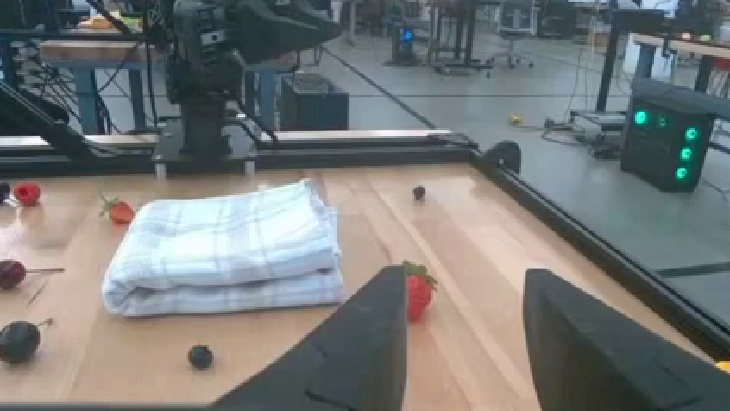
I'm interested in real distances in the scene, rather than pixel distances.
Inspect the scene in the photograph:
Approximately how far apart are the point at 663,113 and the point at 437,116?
4.270 ft

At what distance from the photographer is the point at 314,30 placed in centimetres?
54.1

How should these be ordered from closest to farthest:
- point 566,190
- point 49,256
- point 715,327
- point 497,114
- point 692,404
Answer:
point 692,404
point 715,327
point 49,256
point 566,190
point 497,114

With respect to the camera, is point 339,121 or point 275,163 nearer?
point 275,163

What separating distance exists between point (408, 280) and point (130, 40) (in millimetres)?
1618

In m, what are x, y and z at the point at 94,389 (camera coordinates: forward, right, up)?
(0.350, -0.162, -0.111)

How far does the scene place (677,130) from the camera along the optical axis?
2.62m

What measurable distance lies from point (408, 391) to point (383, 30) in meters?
4.46

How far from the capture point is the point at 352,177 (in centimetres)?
72.8

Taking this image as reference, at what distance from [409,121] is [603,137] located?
1.17 metres

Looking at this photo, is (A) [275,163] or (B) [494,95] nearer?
(A) [275,163]

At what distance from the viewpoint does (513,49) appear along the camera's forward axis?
4.59m

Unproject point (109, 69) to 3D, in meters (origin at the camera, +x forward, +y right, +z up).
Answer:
(1.733, -0.750, 0.400)

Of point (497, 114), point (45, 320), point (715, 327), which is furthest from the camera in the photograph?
point (497, 114)

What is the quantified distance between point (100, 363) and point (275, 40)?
32.6 cm

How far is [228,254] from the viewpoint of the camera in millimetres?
435

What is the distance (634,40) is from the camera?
10.181 feet

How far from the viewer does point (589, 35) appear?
167.19 inches

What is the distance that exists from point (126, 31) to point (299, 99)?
69.8 centimetres

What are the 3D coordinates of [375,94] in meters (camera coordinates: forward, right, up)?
(3.799, 0.078, 0.744)

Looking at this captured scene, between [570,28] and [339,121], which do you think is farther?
[570,28]

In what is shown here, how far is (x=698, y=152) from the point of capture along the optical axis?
2.62m

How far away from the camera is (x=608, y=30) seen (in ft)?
11.37
